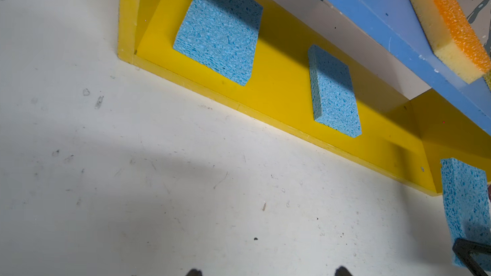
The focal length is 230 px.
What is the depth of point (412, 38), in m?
0.173
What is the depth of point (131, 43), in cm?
17.7
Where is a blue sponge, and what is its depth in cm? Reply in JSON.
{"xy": [218, 33], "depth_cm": 22.8}
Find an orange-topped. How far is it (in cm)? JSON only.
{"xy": [454, 41], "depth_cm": 17.9}
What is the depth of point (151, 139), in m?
0.183
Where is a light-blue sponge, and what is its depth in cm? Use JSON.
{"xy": [465, 193], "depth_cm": 26.9}
